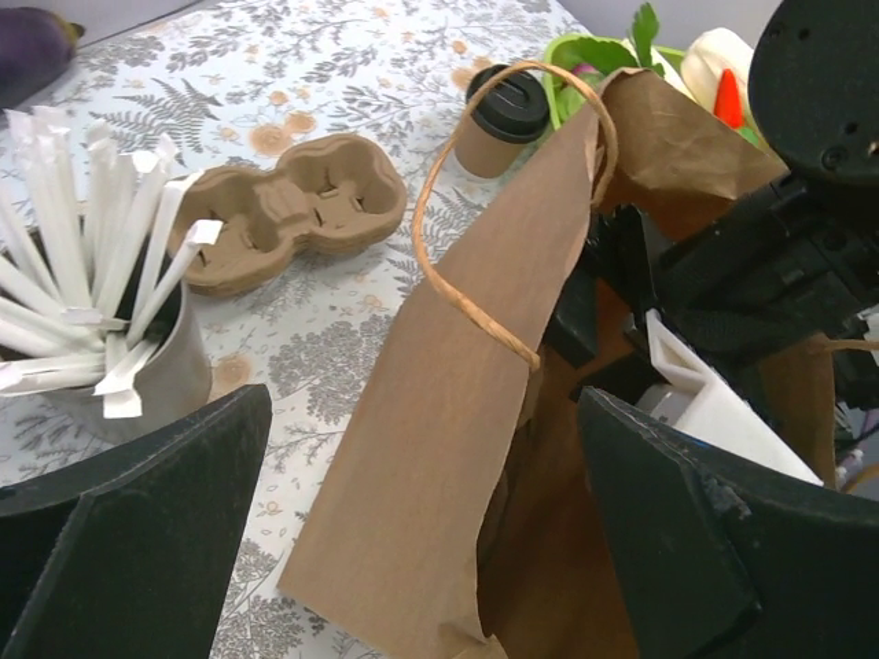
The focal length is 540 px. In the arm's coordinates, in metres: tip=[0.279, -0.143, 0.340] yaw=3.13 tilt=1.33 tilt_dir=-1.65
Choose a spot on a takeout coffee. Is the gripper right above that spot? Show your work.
Takeout coffee: at (511, 117)
Spot straight below the gripper: (317, 520)
Error right in the picture ≈ 0.137 m
Error up in the picture ≈ 0.358 m
Picture right, in the arm's axes = (cos(yaw), sin(yaw)) = (cos(3.13), sin(3.13)) = (-1.000, 0.012)
Picture up, in the arm's axes = (-sin(yaw), cos(yaw)) = (-0.012, -1.000)
Move = error right × picture right + error up × picture up = 0.137 × (-1.000, 0.012) + 0.358 × (-0.012, -1.000) = (-0.141, -0.356) m
New position = tip + move = (0.279, -0.143) + (-0.141, -0.356) = (0.138, -0.499) m
Length of the move = √((-0.141)² + (-0.356)²) = 0.383 m
Lined up (within 0.02 m)? 0.383 ≥ 0.02, so no
